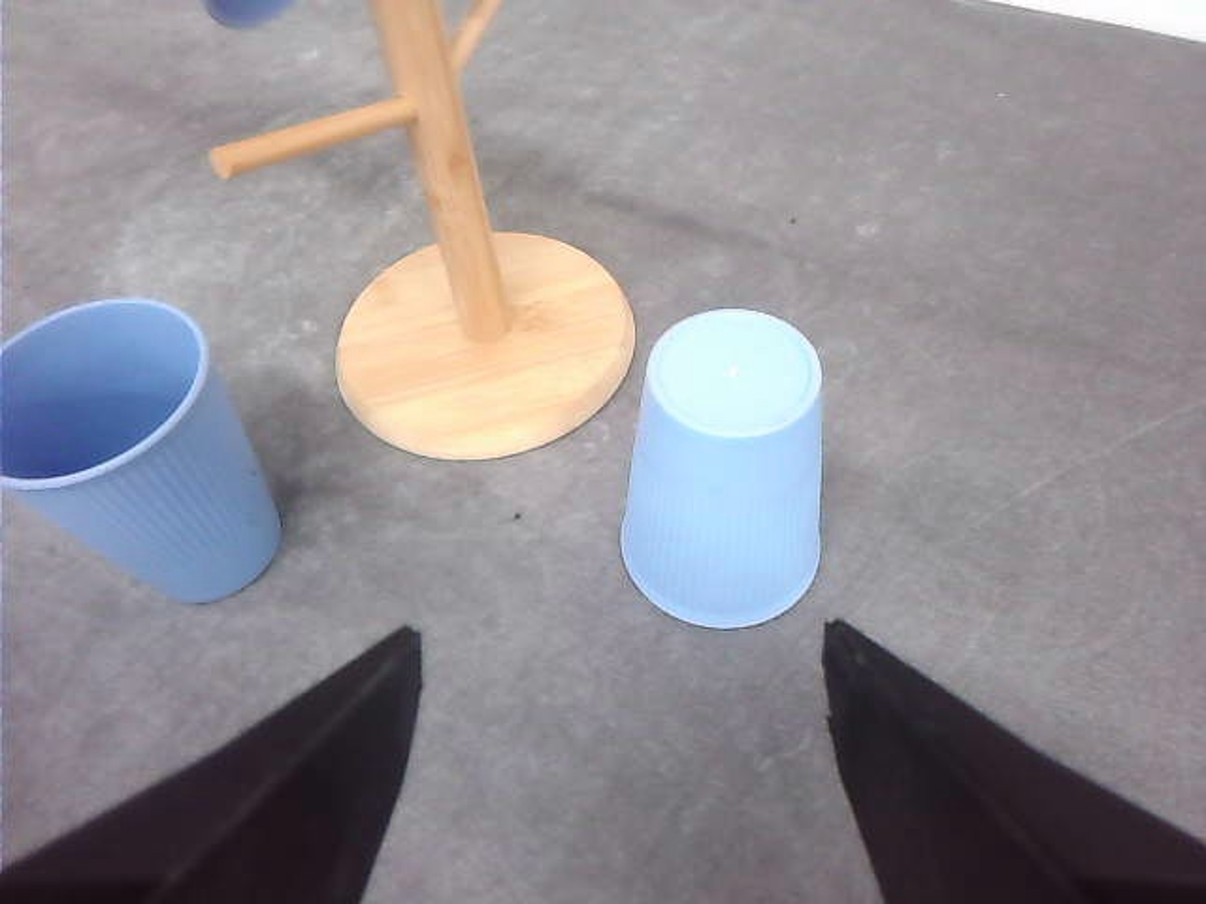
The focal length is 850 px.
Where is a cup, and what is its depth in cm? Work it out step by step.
Location: (174, 518)
Edges: (60, 314), (186, 602)
Size in the image = √((186 - 60)² + (602 - 314)²) = 314 px
Physical size ≈ 12.1 cm
Depth = focal length · physical size / size in the image = 850 · 12.1 / 314 = 32.8 cm
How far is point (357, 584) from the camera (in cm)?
36.0
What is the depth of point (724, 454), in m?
0.270
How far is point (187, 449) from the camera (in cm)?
29.1
